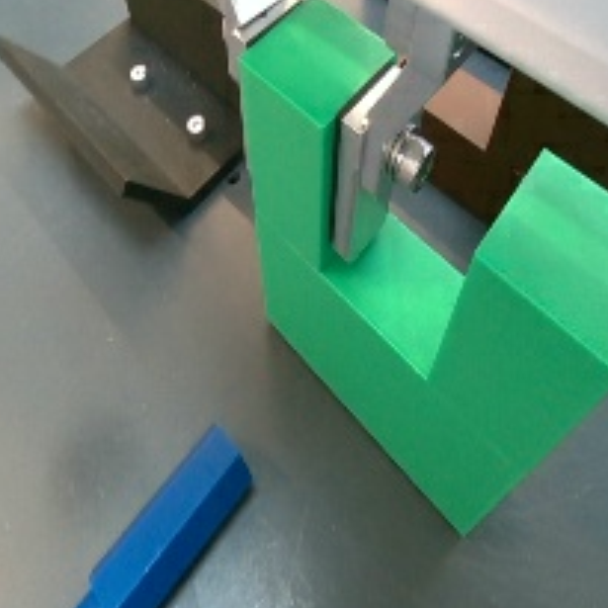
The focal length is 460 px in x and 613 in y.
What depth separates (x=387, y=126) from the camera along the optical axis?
10.9 cm

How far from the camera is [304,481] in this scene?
0.581 feet

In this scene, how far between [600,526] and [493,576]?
4.3 centimetres

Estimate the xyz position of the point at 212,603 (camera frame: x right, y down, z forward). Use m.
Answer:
(-0.032, 0.078, 0.161)

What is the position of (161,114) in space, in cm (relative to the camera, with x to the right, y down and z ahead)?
(-7.9, -7.9, 25.0)

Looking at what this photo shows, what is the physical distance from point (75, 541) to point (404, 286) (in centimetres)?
13.7

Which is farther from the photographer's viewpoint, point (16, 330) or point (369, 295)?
point (16, 330)

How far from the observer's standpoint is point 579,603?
0.526ft

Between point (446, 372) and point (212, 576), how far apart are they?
0.325 ft

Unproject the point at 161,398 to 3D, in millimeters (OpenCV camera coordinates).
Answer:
(-59, 29, 191)

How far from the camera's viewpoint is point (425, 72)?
9.7 cm

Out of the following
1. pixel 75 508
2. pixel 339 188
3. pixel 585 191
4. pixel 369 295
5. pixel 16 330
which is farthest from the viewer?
pixel 16 330

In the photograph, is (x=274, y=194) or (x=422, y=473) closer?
(x=274, y=194)

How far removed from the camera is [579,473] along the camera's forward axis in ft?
0.583

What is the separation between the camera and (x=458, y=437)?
0.457 ft

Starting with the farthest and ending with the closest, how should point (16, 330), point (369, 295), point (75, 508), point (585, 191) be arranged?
1. point (16, 330)
2. point (75, 508)
3. point (369, 295)
4. point (585, 191)

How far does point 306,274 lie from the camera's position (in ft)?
0.516

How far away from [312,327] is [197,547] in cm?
7.1

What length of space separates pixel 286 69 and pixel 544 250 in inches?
2.77

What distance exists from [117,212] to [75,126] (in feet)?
0.127

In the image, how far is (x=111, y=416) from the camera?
0.188 metres

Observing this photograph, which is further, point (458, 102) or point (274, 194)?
point (458, 102)

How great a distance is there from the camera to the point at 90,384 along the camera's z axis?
19.4 cm
